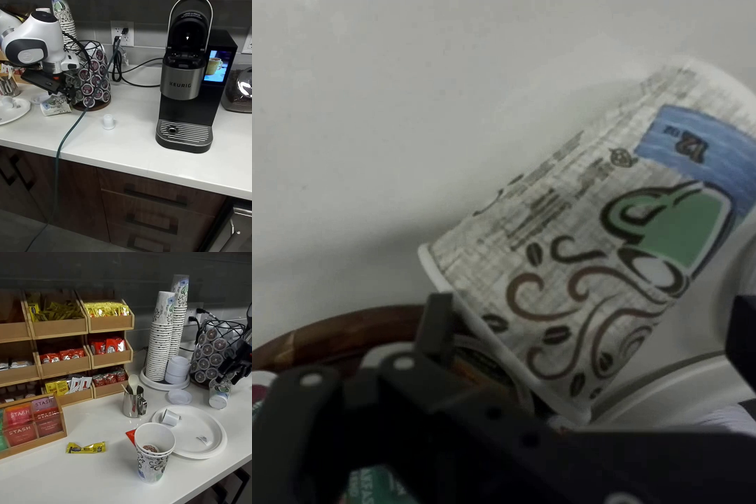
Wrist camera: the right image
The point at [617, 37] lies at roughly 19.5 cm from the camera.
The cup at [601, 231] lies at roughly 15.6 cm from the camera.
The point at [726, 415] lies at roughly 32.1 cm from the camera.
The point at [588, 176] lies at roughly 16.5 cm from the camera.
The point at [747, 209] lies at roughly 17.1 cm from the camera.
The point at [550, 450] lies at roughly 8.1 cm from the camera.
